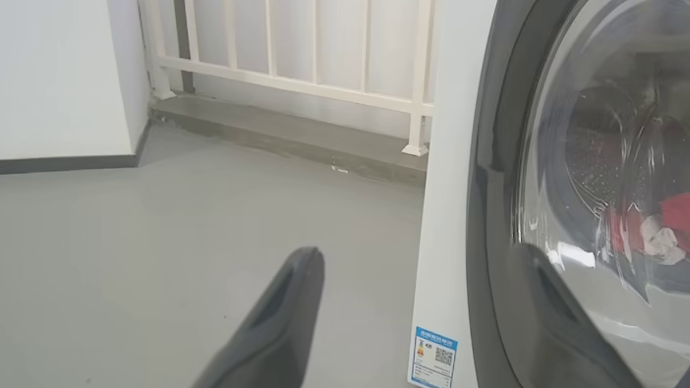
Tell me which of the spot at pixel (220, 93) and the spot at pixel (58, 19) is more distant from the lens.
The spot at pixel (220, 93) is the farther one.
Say the depth of the spot at pixel (404, 29). No need to be exact.
That's 4 feet.
Work out how much farther the spot at pixel (112, 140) lies from the camera than the spot at pixel (104, 234) does. No need to be exact.
That's about 1 foot.
The spot at pixel (104, 234) to the spot at pixel (242, 58), how far? No need to be exact.
It comes to 2 feet.
Please estimate how far the spot at pixel (112, 140) lies from the spot at pixel (404, 29). No need to be exact.
Best guess: 3 feet.
So how far away from us is the spot at pixel (186, 146) in this picture? No need to be exact.
Its depth is about 6 feet.
what depth is the spot at pixel (242, 58) at
No need to be exact.
I'd estimate 5 feet.
